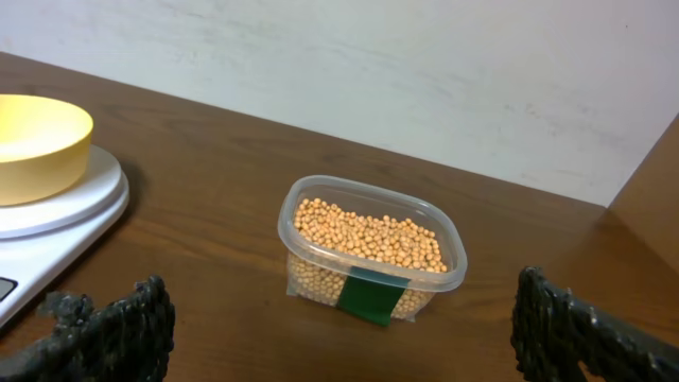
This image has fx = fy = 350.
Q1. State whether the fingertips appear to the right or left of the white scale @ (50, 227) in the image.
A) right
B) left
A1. A)

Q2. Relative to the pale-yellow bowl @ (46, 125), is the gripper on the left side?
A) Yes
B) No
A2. B)

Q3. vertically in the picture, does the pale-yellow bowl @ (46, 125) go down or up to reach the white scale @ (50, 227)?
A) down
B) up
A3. A)

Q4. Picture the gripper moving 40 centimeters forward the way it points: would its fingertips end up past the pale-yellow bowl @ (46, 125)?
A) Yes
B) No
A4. A)

